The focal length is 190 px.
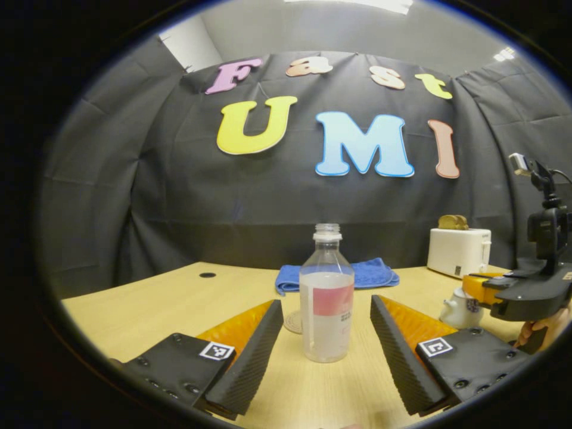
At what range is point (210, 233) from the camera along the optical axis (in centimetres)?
70.8

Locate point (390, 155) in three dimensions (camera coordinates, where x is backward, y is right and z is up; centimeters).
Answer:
(-60.8, 38.5, 26.1)

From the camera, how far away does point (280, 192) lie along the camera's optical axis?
0.66 metres

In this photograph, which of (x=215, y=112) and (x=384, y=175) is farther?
(x=215, y=112)

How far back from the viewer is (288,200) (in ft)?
2.16

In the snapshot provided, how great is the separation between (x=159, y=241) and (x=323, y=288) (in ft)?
2.77

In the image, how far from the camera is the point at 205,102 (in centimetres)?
77.5

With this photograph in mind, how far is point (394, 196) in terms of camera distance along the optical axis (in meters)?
0.60

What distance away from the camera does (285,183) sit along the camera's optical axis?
66.2 centimetres

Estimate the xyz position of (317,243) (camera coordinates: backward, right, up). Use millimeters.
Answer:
(-211, 36, -37)

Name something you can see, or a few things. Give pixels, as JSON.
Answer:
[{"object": "wooden table", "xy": [147, 304]}]

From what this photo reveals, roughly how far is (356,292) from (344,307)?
1.042 feet

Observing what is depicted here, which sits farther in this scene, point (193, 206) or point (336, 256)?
point (193, 206)

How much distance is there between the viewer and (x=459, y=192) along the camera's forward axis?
1.857ft

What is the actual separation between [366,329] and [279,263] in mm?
446

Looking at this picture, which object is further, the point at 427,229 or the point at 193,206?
the point at 193,206

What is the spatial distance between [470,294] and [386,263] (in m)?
0.46

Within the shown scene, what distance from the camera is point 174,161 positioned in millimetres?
736
